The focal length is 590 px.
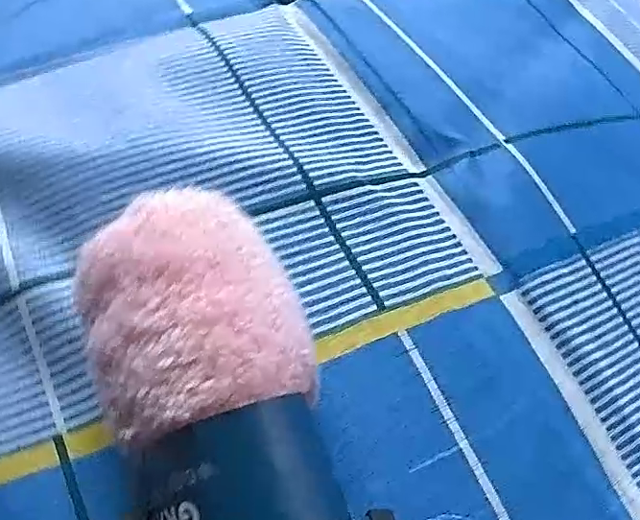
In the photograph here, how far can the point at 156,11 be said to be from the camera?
0.23 metres

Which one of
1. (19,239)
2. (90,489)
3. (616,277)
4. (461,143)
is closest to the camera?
(90,489)

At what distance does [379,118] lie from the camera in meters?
0.21

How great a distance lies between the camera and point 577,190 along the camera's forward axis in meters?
0.20

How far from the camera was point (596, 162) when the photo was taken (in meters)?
0.21

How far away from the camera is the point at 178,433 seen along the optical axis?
0.314 ft

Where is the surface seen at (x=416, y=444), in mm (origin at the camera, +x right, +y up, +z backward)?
(25, -46, -142)

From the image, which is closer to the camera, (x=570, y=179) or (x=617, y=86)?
(x=570, y=179)

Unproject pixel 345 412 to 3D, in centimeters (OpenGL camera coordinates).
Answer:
(0.7, -3.8, -14.5)

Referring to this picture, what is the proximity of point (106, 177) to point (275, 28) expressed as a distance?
102mm

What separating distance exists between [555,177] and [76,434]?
0.18 m

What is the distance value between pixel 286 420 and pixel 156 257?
37mm

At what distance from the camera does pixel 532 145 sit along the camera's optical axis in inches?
8.32

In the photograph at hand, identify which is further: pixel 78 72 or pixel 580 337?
pixel 78 72

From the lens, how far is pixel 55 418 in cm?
13.4

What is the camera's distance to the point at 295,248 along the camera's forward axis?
16.8 centimetres

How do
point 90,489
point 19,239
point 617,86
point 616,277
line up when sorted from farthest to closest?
point 617,86
point 616,277
point 19,239
point 90,489

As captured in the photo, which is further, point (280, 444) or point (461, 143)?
point (461, 143)

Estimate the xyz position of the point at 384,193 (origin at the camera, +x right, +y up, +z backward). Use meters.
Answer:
(0.020, 0.021, -0.186)

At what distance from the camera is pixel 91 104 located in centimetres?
18.7

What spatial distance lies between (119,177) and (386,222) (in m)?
0.08

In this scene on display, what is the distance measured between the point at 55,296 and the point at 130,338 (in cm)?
6.4

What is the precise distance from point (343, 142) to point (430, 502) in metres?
0.12
